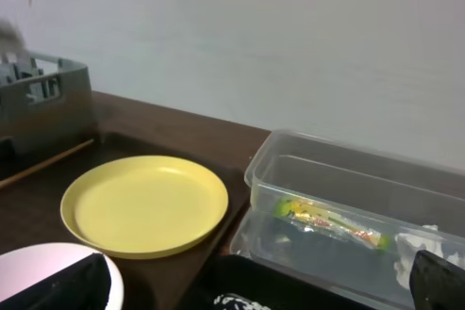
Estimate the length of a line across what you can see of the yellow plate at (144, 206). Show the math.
Real size ≈ 18.1 cm
Opposite edges: (60, 207), (226, 207)
Apparent size = 226 - 60 = 166 px
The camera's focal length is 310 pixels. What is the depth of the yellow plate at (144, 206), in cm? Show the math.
Distance from the camera = focal length * real size / apparent size = 310 * 18.1 / 166 = 33.8 cm
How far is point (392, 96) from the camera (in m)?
0.542
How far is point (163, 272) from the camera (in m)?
0.293
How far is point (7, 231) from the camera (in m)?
0.312
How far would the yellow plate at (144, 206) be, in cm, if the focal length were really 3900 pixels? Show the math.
Distance from the camera = focal length * real size / apparent size = 3900 * 18.1 / 166 = 425.2 cm
